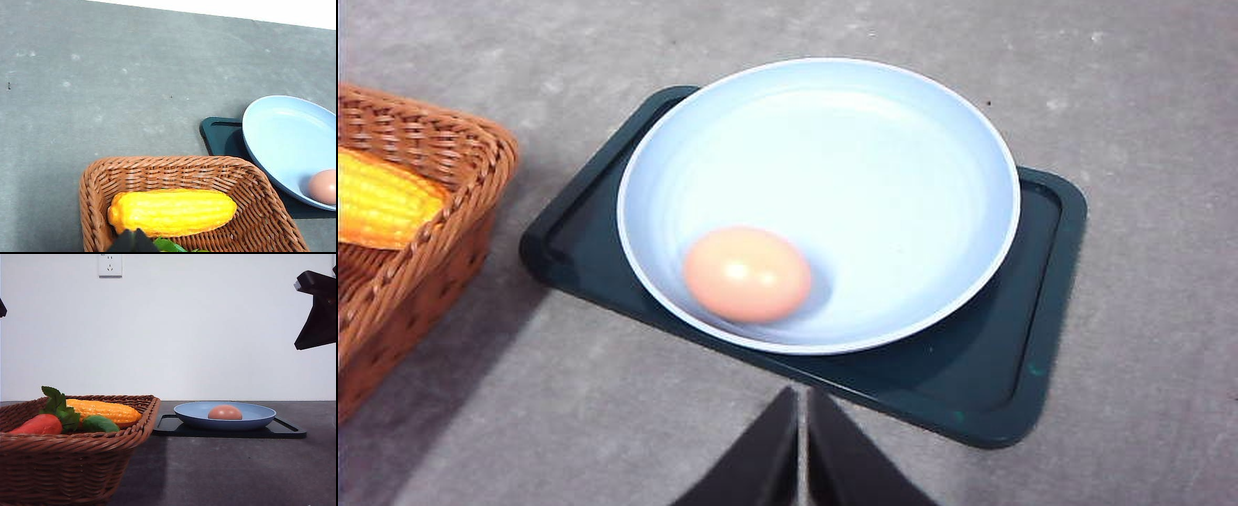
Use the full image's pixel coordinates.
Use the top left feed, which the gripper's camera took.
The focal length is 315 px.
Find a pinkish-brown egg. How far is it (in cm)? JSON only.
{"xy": [330, 187], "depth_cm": 39.0}
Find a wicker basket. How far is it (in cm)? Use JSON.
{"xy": [267, 203], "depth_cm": 32.1}
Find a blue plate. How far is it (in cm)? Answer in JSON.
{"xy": [284, 136], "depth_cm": 48.6}
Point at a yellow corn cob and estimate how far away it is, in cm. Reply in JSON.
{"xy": [173, 212], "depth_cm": 29.1}
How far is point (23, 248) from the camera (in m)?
0.301
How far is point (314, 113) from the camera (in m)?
0.515
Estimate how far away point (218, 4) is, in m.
0.719
